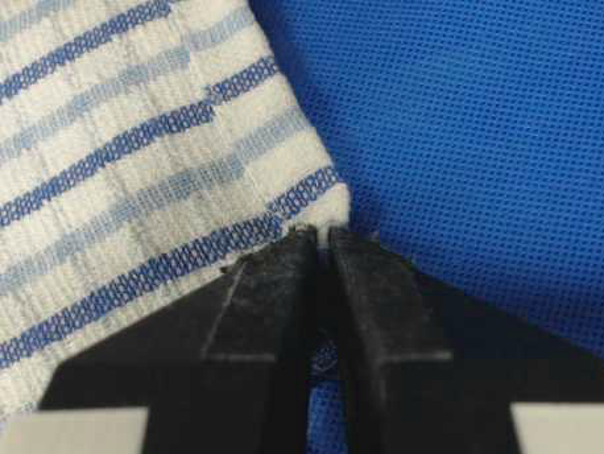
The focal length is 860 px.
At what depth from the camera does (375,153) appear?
0.167m

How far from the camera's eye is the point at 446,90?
169 mm

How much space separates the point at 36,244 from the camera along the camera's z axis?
6.93 inches

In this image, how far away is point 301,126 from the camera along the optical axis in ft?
0.568

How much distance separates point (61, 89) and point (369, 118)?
0.216ft

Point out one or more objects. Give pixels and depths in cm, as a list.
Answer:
- towel [81, 132]: 17.9 cm

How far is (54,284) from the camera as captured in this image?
6.85 inches

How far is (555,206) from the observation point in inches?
6.31

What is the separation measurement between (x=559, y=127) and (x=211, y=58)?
0.072 m

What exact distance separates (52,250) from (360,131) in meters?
0.067

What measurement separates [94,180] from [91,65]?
0.082ft

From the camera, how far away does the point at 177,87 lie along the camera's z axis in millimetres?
179

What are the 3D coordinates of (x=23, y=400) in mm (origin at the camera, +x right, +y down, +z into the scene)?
(-55, 34, 171)

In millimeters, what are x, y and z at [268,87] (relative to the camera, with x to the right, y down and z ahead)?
(-7, -29, 176)

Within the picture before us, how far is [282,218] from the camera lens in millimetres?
171
